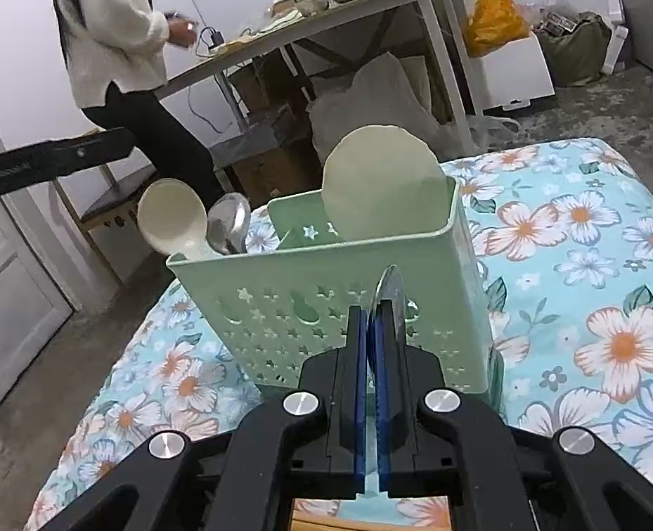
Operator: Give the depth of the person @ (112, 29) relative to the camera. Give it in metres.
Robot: 0.920
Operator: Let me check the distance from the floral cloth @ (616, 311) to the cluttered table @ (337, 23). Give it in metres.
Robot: 1.093
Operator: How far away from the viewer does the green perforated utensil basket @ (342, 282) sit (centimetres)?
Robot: 21.6
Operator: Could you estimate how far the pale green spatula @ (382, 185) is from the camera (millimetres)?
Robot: 229
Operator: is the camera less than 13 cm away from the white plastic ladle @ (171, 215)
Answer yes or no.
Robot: no
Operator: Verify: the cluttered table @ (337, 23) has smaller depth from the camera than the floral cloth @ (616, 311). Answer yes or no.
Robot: no
